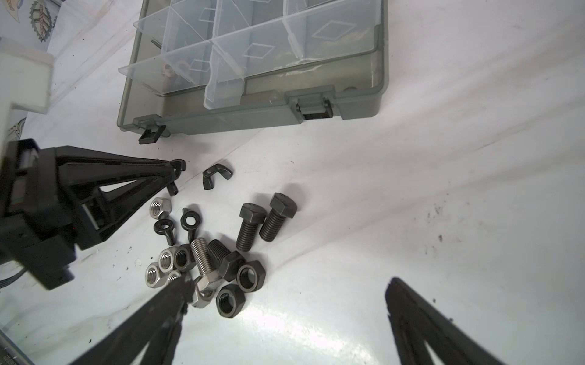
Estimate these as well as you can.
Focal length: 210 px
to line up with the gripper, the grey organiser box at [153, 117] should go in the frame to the right.
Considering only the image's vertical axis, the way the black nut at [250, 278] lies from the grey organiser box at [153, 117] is down.
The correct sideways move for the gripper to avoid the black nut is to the right.
